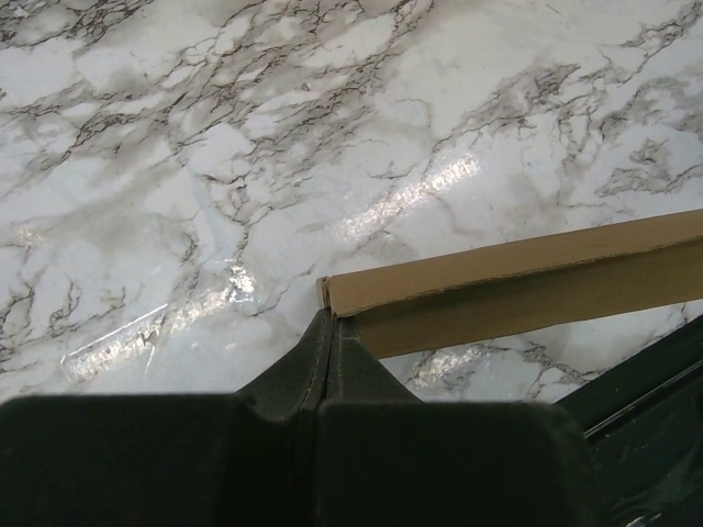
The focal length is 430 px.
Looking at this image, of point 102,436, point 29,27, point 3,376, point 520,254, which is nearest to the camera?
point 102,436

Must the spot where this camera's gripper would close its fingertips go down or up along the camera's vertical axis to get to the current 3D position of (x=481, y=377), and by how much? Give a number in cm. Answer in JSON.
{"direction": "down", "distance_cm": 5.5}

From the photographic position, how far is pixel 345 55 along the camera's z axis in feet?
1.00

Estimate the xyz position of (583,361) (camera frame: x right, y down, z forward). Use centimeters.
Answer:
(16.1, 6.5, 30.0)

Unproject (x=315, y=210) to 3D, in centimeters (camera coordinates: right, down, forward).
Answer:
(-2.6, -4.0, 29.1)

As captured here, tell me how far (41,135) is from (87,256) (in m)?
0.09

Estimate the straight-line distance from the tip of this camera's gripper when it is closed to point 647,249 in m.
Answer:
0.12

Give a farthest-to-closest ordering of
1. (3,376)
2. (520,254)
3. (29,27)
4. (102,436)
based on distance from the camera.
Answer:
(29,27), (3,376), (520,254), (102,436)

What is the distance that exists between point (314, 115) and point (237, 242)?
0.10m

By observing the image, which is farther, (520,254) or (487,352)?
(487,352)

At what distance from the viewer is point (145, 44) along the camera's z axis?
0.29 metres

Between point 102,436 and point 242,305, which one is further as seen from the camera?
point 242,305

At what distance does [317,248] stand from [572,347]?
19.1 cm

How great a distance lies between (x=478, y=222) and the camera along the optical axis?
30.2 centimetres

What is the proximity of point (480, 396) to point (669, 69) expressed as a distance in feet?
0.96

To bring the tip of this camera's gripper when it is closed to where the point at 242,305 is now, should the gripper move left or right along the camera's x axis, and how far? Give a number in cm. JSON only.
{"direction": "left", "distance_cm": 6.7}

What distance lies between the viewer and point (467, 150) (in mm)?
307

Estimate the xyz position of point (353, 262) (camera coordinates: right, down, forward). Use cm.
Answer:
(-0.1, -0.4, 29.0)

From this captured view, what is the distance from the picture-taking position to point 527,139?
0.31 meters

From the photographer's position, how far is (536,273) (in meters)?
0.15

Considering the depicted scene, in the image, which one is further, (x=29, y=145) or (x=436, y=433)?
(x=29, y=145)

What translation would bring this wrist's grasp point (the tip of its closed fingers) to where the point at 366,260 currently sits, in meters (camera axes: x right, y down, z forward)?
(0.014, -0.024, 0.142)

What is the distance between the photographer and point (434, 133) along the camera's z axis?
1.004 ft

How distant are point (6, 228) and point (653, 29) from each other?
487 millimetres

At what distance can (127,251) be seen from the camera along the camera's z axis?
0.28 metres

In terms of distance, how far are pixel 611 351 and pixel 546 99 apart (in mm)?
190

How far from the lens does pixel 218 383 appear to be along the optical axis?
0.897ft
